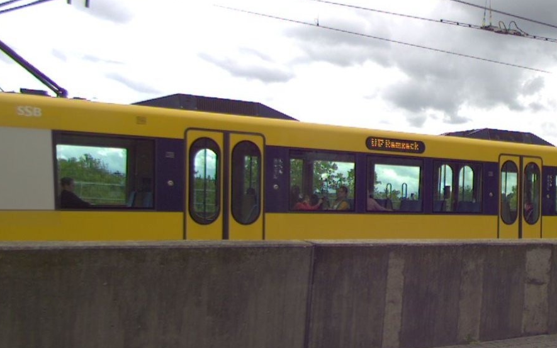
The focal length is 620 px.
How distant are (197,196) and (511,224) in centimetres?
741

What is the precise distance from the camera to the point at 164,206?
11103 millimetres

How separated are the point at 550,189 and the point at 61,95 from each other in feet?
37.0

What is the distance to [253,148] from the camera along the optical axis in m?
14.4

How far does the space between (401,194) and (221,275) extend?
10.5m

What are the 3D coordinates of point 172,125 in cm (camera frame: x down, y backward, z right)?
(-78, -1124, -174)

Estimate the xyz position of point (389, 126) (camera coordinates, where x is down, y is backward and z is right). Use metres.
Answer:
(-0.99, -13.01, 2.35)

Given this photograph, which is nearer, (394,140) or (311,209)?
(311,209)

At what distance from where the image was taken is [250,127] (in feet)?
38.6

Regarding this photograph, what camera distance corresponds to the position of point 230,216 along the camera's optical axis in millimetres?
11630

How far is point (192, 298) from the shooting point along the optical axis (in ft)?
17.4

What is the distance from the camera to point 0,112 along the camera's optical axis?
1028 centimetres

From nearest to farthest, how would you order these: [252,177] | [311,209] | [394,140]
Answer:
1. [311,209]
2. [394,140]
3. [252,177]

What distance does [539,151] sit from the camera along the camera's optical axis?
47.8 ft

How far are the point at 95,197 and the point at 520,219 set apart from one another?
9.39 metres

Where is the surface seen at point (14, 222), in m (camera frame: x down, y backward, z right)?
(0.73, -10.29, -3.87)

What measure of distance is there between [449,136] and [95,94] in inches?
281

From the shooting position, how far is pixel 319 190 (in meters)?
12.2

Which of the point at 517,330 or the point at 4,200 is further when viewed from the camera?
the point at 4,200

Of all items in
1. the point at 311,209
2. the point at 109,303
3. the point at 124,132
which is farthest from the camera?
the point at 311,209

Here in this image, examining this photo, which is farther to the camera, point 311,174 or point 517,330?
point 311,174

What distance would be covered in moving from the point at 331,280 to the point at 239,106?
6.83m

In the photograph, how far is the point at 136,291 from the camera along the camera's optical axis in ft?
17.0
